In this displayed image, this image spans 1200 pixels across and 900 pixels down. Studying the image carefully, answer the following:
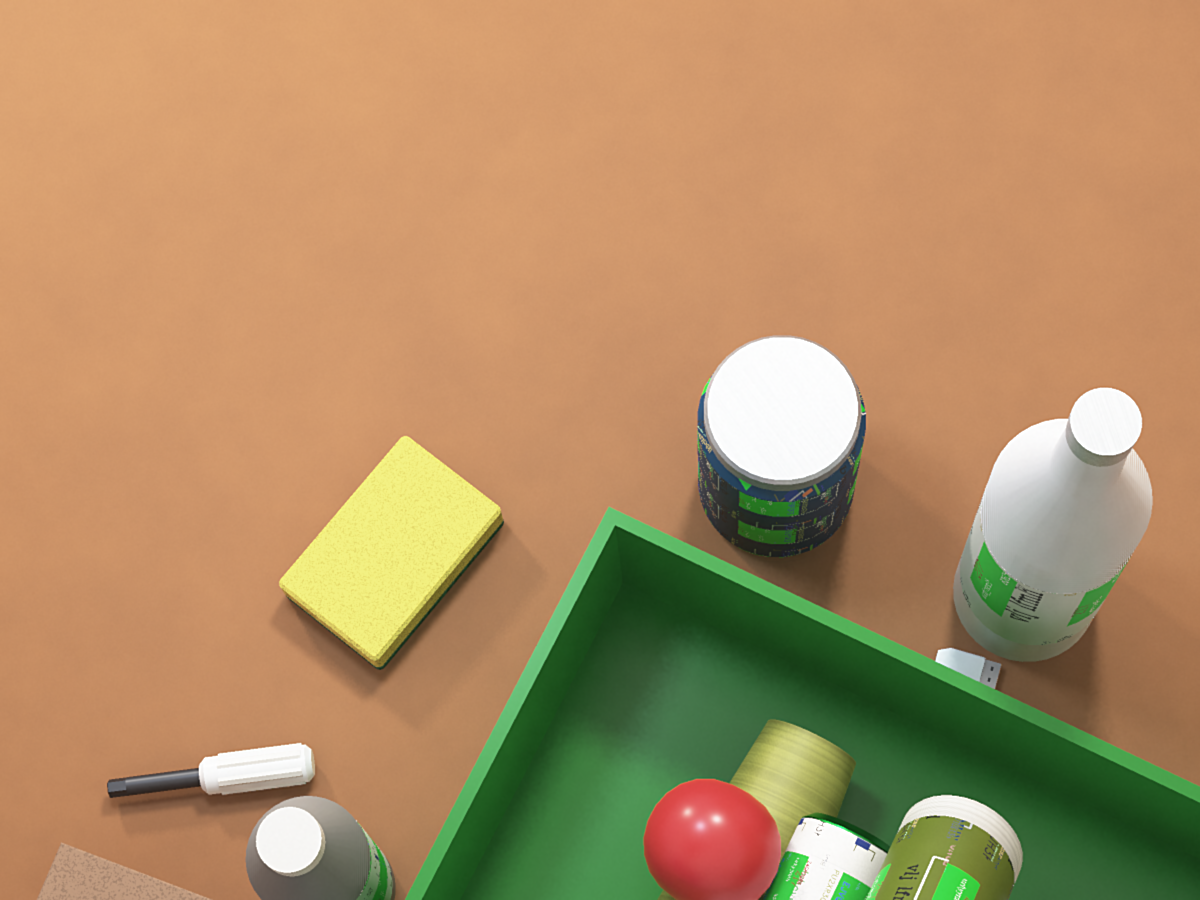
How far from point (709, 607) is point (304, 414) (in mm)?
256

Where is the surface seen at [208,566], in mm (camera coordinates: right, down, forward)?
(-213, 63, 1418)

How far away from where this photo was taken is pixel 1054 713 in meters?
1.38

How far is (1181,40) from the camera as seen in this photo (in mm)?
1486

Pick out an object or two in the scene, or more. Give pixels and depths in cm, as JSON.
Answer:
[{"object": "bottle", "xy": [1054, 529], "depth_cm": 118.6}, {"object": "sponge", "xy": [392, 552], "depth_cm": 138.9}]

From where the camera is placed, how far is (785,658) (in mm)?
1382

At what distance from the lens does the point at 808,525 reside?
1349mm

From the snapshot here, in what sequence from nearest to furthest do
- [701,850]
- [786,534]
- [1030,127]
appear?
[701,850]
[786,534]
[1030,127]

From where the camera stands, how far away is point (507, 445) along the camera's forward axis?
1432mm

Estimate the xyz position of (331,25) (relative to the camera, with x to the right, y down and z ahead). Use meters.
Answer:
(-0.155, -0.245, 1.511)

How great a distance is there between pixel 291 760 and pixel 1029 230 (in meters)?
0.50

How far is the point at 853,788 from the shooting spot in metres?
1.37

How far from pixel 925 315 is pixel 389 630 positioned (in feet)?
1.13

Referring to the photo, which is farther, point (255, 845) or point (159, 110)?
point (159, 110)

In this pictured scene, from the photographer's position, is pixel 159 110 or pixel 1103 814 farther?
pixel 159 110

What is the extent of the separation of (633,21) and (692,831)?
506mm

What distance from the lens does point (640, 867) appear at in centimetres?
135.8

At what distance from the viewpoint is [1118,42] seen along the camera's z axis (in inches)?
58.56
